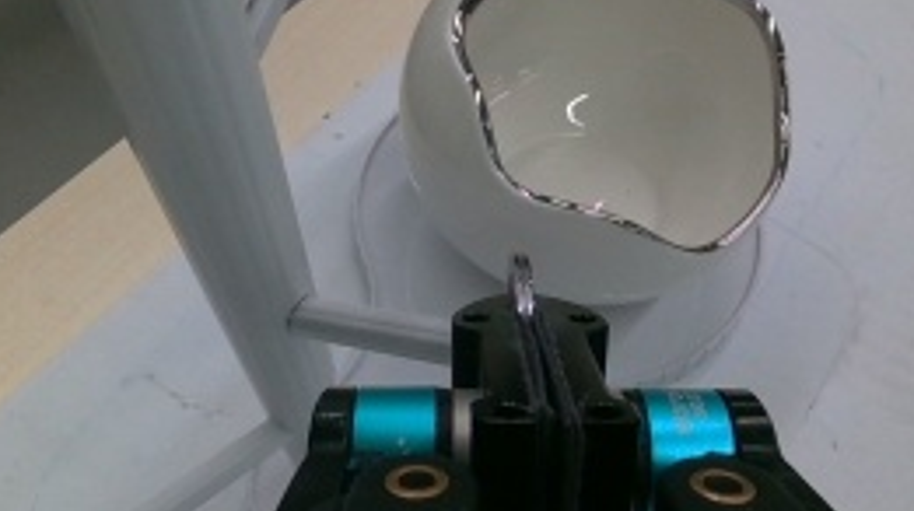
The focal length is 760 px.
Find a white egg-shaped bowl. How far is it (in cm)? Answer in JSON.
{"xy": [593, 89], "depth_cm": 29.2}
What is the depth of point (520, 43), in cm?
27.2
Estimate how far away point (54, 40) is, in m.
1.319
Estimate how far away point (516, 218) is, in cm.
22.0
